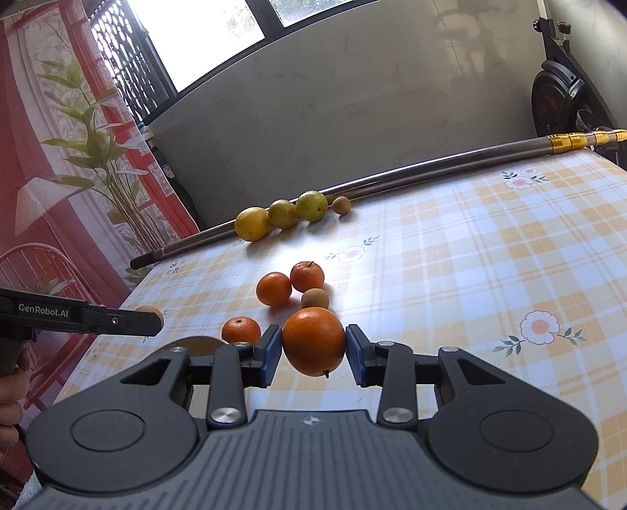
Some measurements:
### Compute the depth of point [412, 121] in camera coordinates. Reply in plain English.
1.204 m, roughly.

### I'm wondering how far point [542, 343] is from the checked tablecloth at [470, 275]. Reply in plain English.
0.093 m or so.

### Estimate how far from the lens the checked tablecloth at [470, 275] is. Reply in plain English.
0.225 m or so.

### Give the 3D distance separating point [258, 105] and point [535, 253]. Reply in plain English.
roughly 1.437 m

